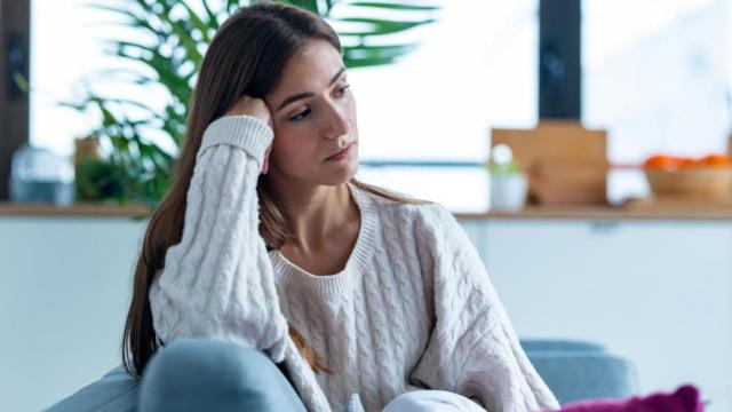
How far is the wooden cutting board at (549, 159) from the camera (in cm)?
415.2
